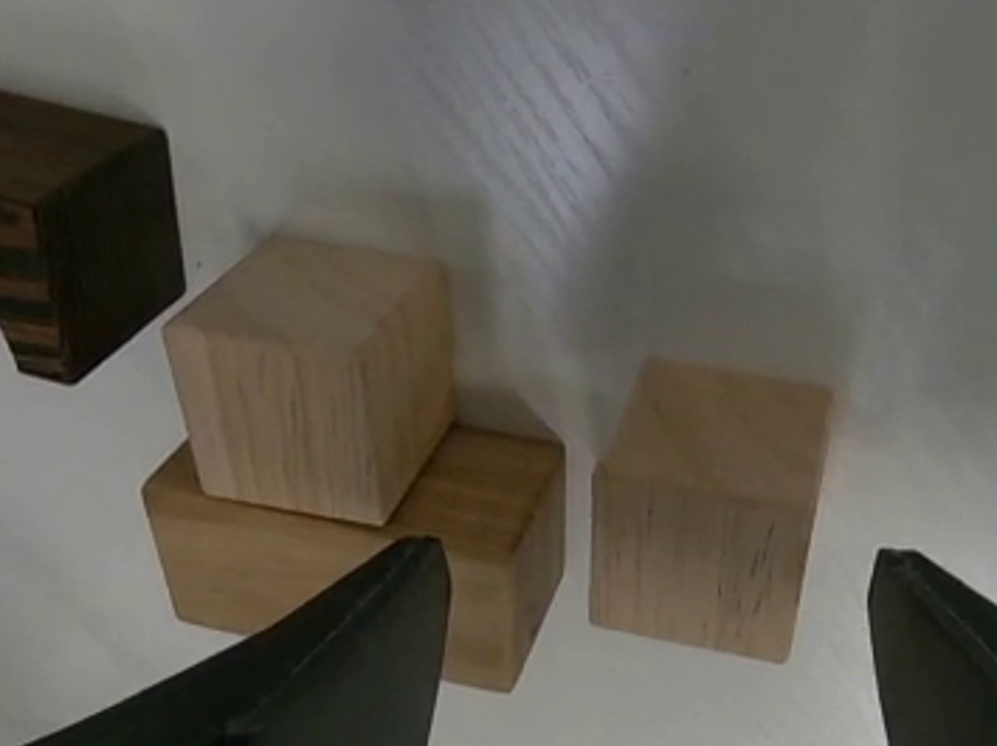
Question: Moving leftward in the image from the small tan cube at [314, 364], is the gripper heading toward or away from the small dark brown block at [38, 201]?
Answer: toward

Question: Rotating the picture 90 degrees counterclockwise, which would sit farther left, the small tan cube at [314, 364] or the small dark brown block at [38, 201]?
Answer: the small dark brown block

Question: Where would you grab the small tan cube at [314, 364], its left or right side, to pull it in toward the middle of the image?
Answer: right

